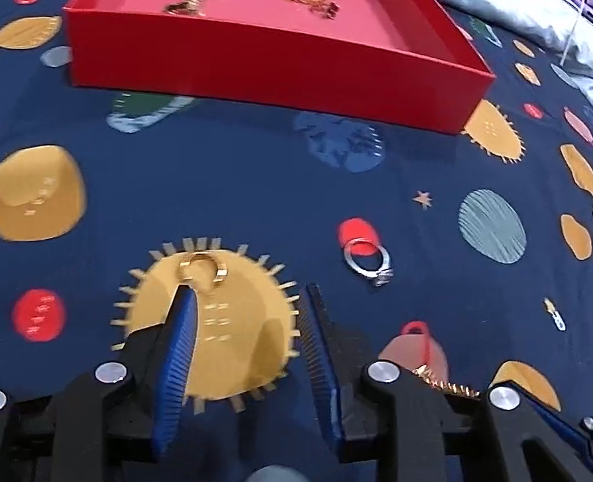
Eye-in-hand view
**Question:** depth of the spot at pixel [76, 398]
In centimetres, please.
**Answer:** I'd say 6.8 cm.

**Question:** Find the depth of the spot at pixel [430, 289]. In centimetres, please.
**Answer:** 17.9 cm.

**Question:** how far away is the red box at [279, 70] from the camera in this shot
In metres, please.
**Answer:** Roughly 0.194 m from the viewpoint.

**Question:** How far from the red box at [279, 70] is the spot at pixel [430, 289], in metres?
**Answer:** Around 0.130 m.

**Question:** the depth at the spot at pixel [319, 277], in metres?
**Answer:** The spot at pixel [319, 277] sits about 0.168 m away.

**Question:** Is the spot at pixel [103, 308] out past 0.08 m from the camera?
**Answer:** yes

